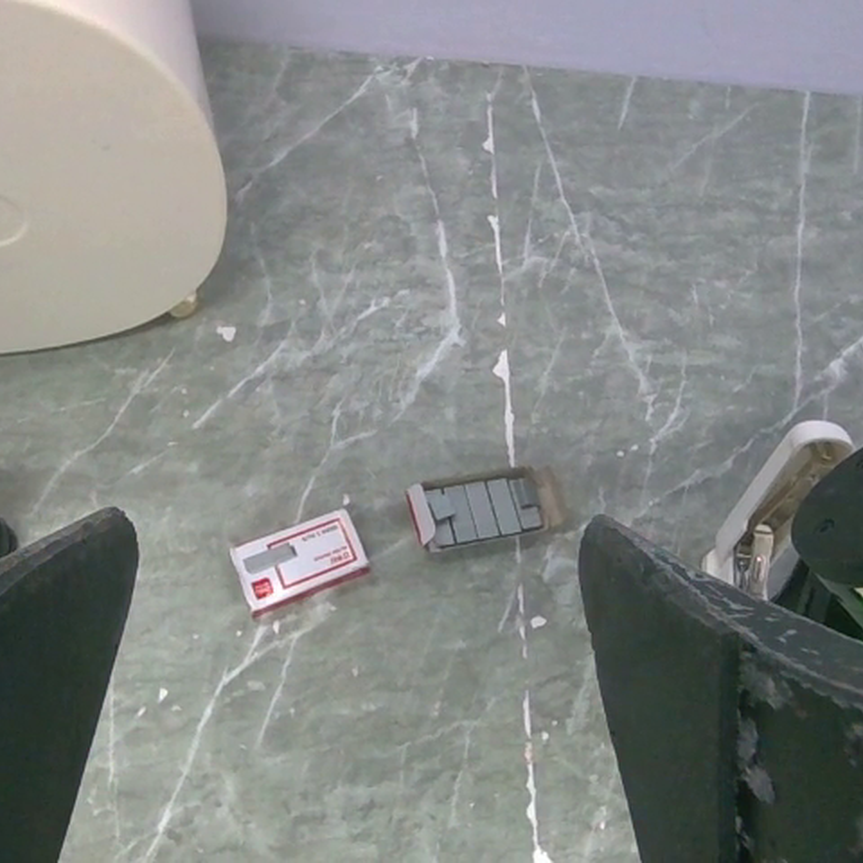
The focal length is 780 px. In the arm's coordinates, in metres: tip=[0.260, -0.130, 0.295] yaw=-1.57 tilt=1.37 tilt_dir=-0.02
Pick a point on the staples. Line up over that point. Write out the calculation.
Staples: pixel (486, 511)
Spot straight below the gripper: (313, 721)
Error right in the picture: about 0.094 m
Error up in the picture: about 0.118 m
Picture right, in the arm's axes = (cos(yaw), sin(yaw)) = (cos(-1.57), sin(-1.57)) = (0.001, -1.000)
Picture up, in the arm's axes = (-sin(yaw), cos(yaw)) = (1.000, 0.001)
Move = error right * picture right + error up * picture up = 0.094 * (0.001, -1.000) + 0.118 * (1.000, 0.001) = (0.118, -0.094) m
Goal = tip + move = (0.260, -0.130) + (0.118, -0.094) = (0.378, -0.224) m
Distance to move = sqrt(0.118^2 + (-0.094)^2) = 0.151 m
Lined up before moving (within 0.02 m)? 0.151 >= 0.02, so no
